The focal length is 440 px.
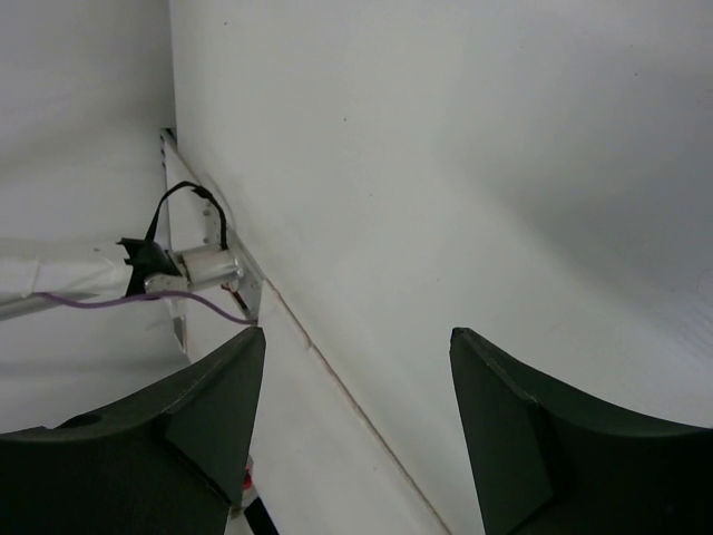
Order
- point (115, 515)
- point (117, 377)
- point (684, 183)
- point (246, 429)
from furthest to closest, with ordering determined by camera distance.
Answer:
point (117, 377)
point (684, 183)
point (246, 429)
point (115, 515)

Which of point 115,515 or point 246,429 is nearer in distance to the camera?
point 115,515

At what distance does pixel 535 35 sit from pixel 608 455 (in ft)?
0.80

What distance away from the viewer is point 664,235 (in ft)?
0.70

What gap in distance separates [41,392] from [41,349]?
0.17 m

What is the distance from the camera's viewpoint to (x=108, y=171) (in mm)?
843

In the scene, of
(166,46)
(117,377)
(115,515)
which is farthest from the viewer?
(117,377)

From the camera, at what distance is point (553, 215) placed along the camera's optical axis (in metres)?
0.26

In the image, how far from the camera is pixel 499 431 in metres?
0.10

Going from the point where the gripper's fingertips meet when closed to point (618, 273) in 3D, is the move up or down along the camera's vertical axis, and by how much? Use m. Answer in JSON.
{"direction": "up", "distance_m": 0.021}

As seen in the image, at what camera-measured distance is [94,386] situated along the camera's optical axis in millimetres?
1207

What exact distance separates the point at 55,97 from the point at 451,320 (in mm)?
757

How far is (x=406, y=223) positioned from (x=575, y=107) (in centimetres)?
15.8

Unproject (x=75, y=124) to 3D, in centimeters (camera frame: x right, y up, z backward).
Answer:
(-50.4, 25.9, -75.5)

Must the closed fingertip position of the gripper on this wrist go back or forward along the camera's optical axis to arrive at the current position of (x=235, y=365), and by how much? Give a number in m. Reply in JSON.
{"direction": "back", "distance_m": 0.034}

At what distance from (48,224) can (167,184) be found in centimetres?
23.6

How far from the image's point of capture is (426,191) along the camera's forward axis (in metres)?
0.33

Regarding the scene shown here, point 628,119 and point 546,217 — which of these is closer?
point 628,119

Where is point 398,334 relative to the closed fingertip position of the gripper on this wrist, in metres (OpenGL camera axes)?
(0.034, -0.036, -0.259)

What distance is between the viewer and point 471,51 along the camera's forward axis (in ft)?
0.88

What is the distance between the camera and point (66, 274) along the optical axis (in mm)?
521

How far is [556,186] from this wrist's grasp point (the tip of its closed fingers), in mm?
167

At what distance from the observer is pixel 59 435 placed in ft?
0.20

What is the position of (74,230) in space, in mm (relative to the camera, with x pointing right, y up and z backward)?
(-590, 87, -881)

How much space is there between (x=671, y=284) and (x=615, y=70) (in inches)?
4.27

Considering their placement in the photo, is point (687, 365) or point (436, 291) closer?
point (687, 365)

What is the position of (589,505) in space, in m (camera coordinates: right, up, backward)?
(0.032, -0.033, -0.062)
